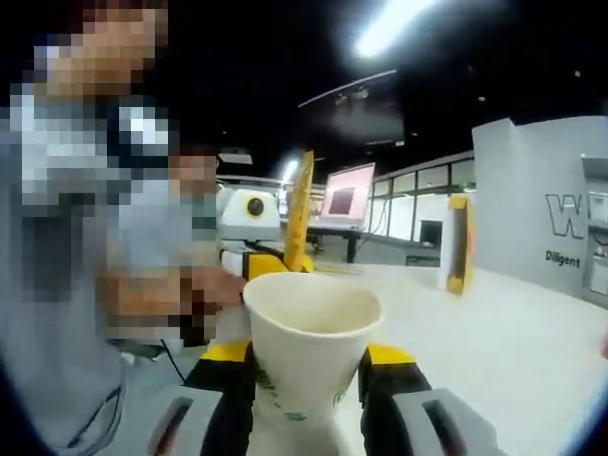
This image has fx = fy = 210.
[INFO] Euclidean distance the cup at (312,337) to the yellow pouch at (298,214): 100 mm
[INFO] depth to the cup at (312,337): 62 mm
[INFO] the surface at (452,228) to the surface at (237,268) depth separation: 236 mm
[INFO] the yellow pouch at (298,214) observed depth: 152 mm
